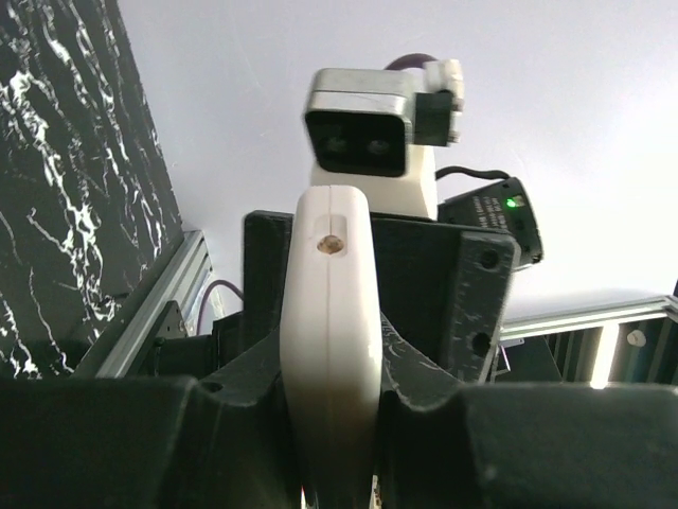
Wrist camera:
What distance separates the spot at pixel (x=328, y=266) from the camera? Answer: 7.7cm
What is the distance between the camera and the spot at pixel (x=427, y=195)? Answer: 19.1cm
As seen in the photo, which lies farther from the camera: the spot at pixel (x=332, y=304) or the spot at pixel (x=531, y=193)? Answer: the spot at pixel (x=531, y=193)
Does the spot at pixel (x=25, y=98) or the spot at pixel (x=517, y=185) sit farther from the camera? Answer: the spot at pixel (x=25, y=98)
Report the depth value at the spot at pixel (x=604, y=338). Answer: 264.8cm
